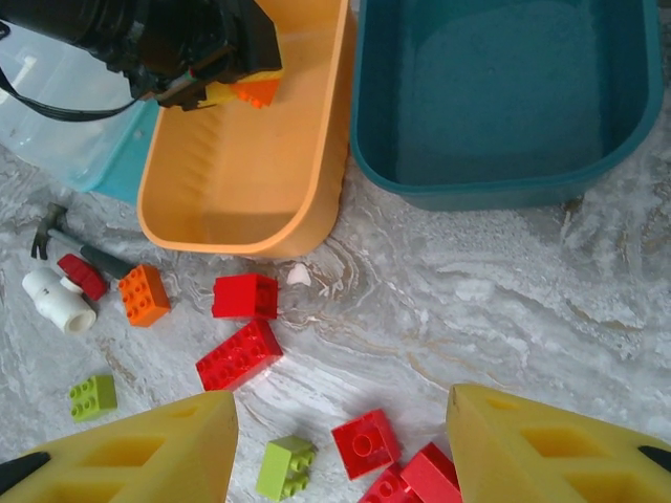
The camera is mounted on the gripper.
If the picture were mirrored top-to-bottom, would the red square lego at pixel (367, 442) then sit nearer the top edge than the orange lego at pixel (145, 299)?
a: no
b: yes
b
Approaching the orange lego at pixel (145, 299) to sweep it apart from the red square lego at pixel (367, 442): come at it from the right or left, in camera terms?
a: right
b: left
a
If this photo were rotated 90 degrees clockwise, would the red square lego at pixel (367, 442) end up below or above the orange lego at pixel (145, 299)?
a: above
b: below
b
If the photo were rotated 90 degrees clockwise, which would be further right: the square lime green brick at pixel (289, 455) or the orange lego at pixel (145, 299)?
a: the square lime green brick
b: the orange lego
b
